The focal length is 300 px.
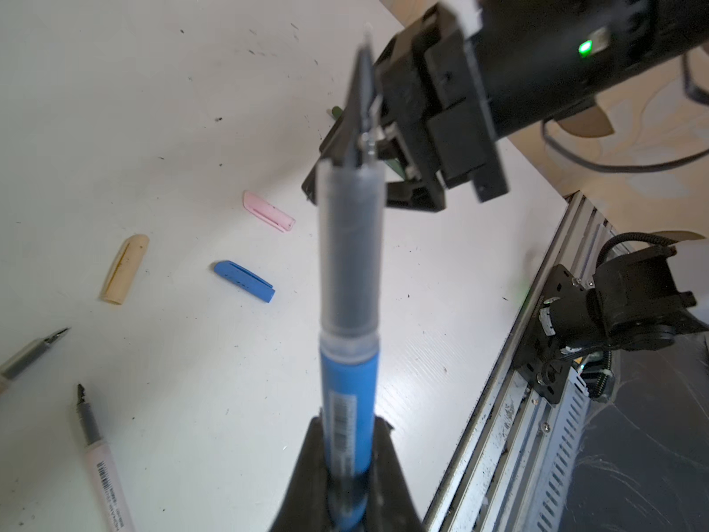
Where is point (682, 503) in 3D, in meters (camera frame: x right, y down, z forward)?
(0.425, 0.287, 0.393)

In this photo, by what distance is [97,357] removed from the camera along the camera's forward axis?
0.222m

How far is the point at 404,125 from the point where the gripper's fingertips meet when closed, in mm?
114

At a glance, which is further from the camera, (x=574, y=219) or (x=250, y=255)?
(x=574, y=219)

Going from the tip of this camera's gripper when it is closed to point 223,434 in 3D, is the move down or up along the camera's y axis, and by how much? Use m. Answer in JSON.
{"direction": "down", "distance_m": 0.075}

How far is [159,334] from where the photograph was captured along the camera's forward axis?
0.242 m

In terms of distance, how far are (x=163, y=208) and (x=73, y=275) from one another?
86 millimetres

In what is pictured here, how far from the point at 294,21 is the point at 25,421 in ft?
1.728

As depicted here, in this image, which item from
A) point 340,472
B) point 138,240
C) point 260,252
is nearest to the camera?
point 340,472

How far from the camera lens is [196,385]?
0.240 meters

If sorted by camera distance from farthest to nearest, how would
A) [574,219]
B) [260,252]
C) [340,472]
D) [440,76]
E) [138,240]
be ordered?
[574,219] > [260,252] > [138,240] > [440,76] > [340,472]

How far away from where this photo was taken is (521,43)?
0.115 m

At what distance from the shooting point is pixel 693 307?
0.279m

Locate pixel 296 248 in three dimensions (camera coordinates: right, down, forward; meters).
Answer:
(-0.062, -0.018, 0.317)

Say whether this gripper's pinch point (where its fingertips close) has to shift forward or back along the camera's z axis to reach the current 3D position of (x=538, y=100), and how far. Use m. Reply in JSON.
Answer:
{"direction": "forward", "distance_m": 0.029}

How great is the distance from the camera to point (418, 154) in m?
0.132

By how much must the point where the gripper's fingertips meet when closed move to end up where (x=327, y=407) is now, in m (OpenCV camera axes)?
(-0.003, -0.024, -0.035)

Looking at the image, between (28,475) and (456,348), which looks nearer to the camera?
(28,475)

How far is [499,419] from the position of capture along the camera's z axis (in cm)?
33.6

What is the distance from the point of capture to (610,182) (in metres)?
0.557

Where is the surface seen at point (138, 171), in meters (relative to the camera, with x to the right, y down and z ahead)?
(-0.208, -0.085, 0.282)

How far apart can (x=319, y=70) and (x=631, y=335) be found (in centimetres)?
49.1

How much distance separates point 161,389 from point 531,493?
37.3 centimetres

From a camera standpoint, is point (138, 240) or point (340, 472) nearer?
point (340, 472)

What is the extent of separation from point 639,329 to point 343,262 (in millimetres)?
402

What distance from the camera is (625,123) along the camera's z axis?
19.70 inches

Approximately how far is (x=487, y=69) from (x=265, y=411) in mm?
265
